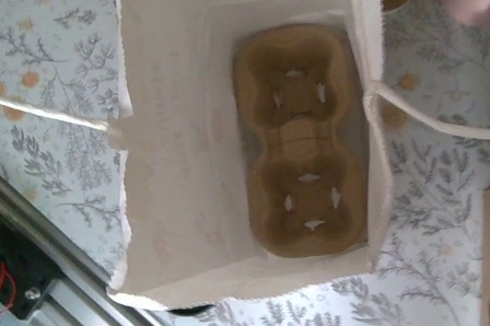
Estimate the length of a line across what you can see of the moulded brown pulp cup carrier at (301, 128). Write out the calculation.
Actual span ≈ 21.5 cm
Endpoints: (290, 26), (315, 255)
Span in the image = √((315 − 290)² + (255 − 26)²) = 230 px
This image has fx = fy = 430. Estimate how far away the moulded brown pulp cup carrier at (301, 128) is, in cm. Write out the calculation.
Distance from the camera = focal length × actual span / span in the image = 430 × 21.5 / 230 = 40.2 cm
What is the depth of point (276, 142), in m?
0.400
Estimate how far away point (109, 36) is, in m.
0.486
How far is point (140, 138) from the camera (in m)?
0.209
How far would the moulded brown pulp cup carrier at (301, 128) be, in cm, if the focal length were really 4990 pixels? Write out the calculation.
Distance from the camera = focal length × actual span / span in the image = 4990 × 21.5 / 230 = 466.5 cm
